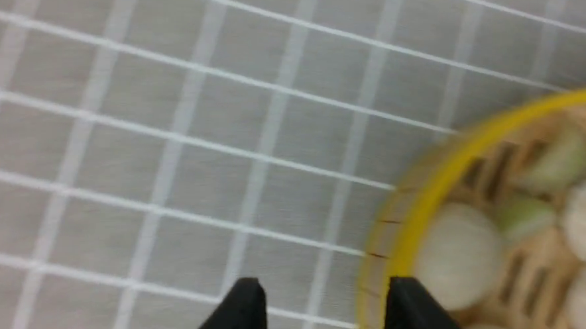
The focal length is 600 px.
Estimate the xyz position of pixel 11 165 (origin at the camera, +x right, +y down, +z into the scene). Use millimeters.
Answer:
(-141, 0, 307)

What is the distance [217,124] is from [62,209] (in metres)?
0.09

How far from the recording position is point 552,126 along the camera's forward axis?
308mm

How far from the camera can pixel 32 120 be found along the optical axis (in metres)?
0.31

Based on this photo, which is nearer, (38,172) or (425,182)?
(425,182)

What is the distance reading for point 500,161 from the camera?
1.035ft

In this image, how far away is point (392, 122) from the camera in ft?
1.07

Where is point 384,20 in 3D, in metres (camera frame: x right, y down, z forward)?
(0.051, -0.081, 0.333)

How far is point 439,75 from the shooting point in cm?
33.2

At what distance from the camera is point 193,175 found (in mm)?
315

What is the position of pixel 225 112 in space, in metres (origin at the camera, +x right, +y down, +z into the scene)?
(-0.036, -0.028, 0.320)

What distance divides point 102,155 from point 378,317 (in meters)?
0.16

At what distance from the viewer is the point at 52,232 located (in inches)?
11.99

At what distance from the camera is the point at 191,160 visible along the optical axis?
1.034 ft

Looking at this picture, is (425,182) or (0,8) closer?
(425,182)

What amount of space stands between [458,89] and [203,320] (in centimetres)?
18.6

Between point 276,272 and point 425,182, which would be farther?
point 276,272

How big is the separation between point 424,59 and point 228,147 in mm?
120

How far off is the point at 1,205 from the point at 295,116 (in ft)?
0.51

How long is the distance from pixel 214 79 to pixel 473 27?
0.15 meters

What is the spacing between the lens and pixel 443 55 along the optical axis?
0.33 meters
